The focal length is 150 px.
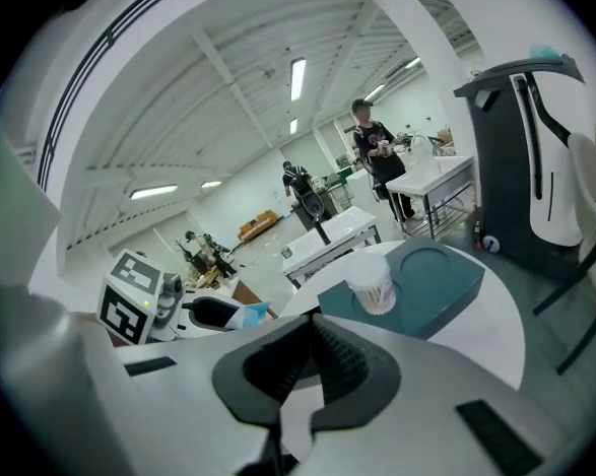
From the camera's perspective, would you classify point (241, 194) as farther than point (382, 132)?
Yes

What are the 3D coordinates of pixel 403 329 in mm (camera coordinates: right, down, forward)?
(133, 118, 152)

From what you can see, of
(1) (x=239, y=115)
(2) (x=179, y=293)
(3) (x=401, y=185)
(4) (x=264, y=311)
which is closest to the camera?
(2) (x=179, y=293)

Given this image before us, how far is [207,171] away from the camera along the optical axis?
4.127 meters

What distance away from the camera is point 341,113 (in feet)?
15.340

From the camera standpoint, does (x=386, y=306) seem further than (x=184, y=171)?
No

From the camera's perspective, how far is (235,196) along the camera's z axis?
5.418 m

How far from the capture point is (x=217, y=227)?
18.208 ft

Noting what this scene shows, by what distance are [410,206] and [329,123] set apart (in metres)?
4.901

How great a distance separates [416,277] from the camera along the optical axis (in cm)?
19.8

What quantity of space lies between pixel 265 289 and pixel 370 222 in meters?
2.233

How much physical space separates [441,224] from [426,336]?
5.493 feet

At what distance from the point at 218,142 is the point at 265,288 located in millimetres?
3489

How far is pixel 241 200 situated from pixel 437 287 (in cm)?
596.2

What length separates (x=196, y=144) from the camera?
2677 millimetres

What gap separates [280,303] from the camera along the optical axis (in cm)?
210.9

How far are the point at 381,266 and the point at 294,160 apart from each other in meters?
5.806

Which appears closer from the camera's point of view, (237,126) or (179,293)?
(179,293)

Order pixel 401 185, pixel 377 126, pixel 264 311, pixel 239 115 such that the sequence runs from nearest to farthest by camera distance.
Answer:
pixel 264 311
pixel 401 185
pixel 377 126
pixel 239 115

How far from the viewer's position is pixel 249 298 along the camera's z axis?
57.12 inches

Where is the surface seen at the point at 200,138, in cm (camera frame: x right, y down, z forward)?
(-201.8, -201.3, 257.9)

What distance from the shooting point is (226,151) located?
3862 millimetres

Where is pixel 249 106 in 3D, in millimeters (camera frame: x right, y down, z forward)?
(-911, -2341, 2216)
